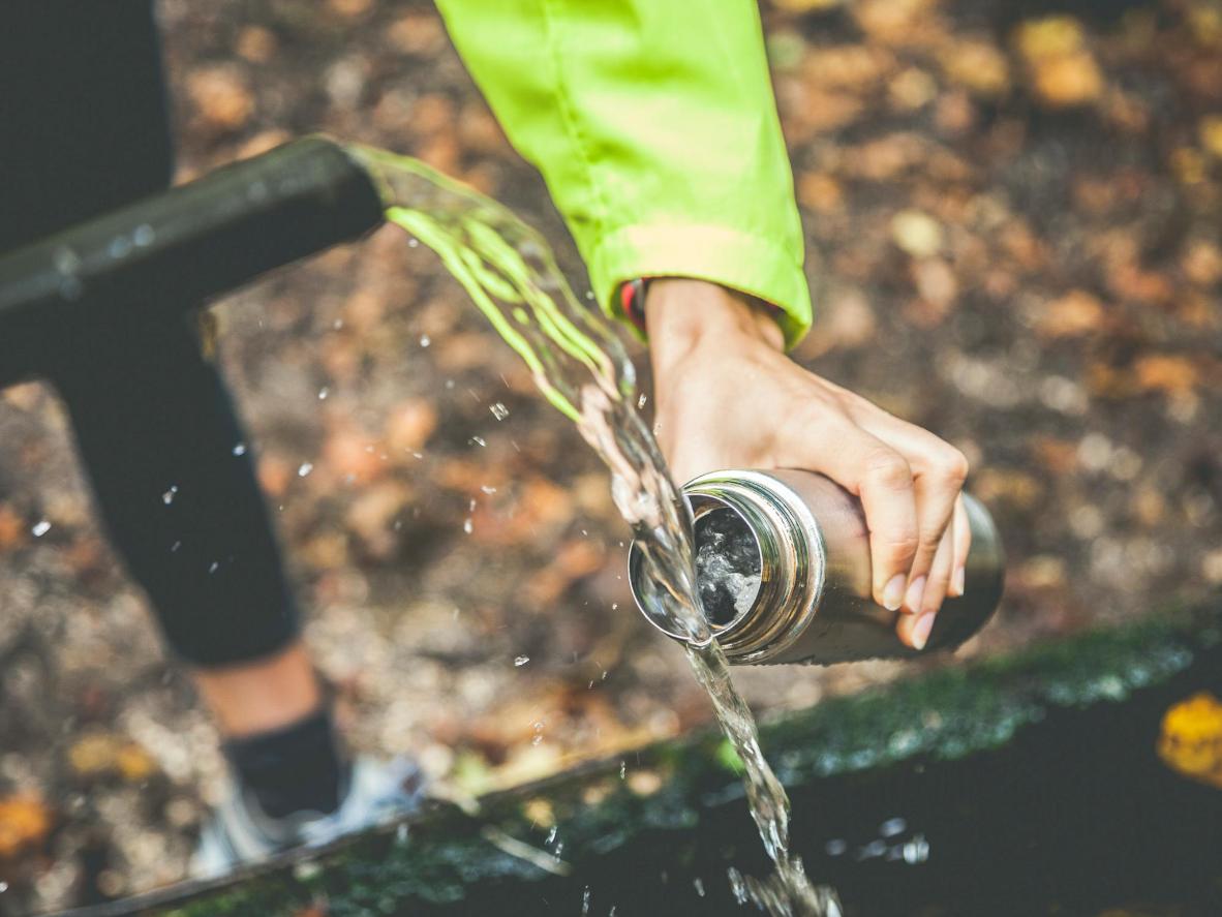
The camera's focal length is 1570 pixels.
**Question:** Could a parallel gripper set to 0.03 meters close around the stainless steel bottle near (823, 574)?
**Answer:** no

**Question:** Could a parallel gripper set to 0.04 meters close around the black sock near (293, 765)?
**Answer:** no

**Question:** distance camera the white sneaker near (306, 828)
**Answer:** The white sneaker near (306, 828) sits about 1.029 meters away.

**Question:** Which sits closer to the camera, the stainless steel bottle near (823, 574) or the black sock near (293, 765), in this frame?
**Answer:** Should be the stainless steel bottle.

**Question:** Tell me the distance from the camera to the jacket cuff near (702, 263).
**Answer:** 0.683 meters, roughly.

